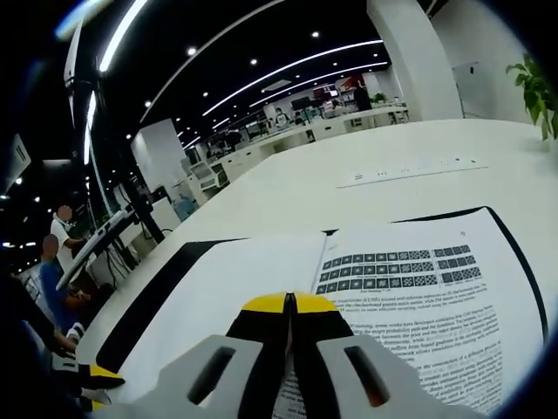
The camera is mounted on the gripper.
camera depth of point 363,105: 337 cm
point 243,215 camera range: 35 cm
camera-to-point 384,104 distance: 367 cm
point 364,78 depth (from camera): 451 cm
